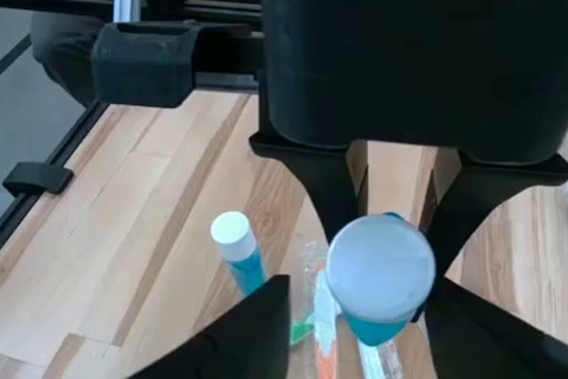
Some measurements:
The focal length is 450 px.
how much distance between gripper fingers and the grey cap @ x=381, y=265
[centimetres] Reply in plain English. The distance separating the grey cap @ x=381, y=265 from the fingertips is 1.7 centimetres.
